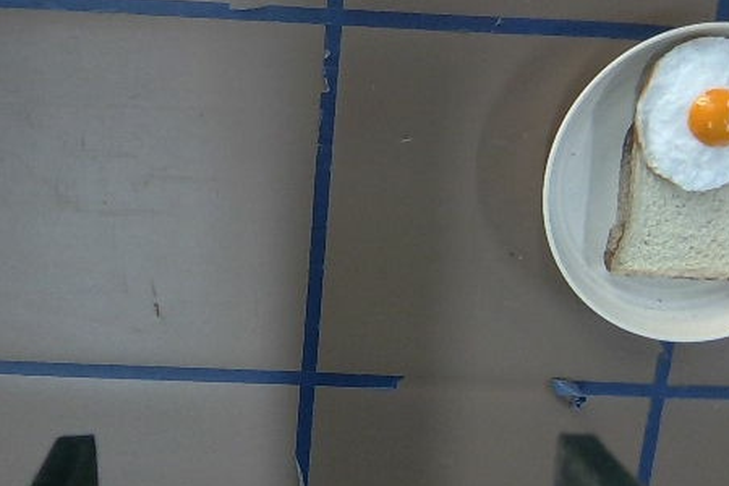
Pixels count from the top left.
Prompt: In this image, should the gripper shift left or right to widen the gap between itself and the egg-topped slice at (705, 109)?
Response: left

Prompt: In this photo, is the plate at (666, 310) on the right or the left side of the gripper?
Response: right

Prompt: Which vertical direction in the frame moves the gripper toward the egg-topped slice?
Response: up

Prompt: For the egg-topped slice to reach the plate at (666, 310), which vertical direction in the image does it need to move?
Response: down

Prompt: are my fingertips right of the bread? Write 1 for yes and 0 for no.
Response: 0

Prompt: If the robot picked up the bread, which way would it have to carry it in the image to reach the egg-topped slice, down or up?
Response: up

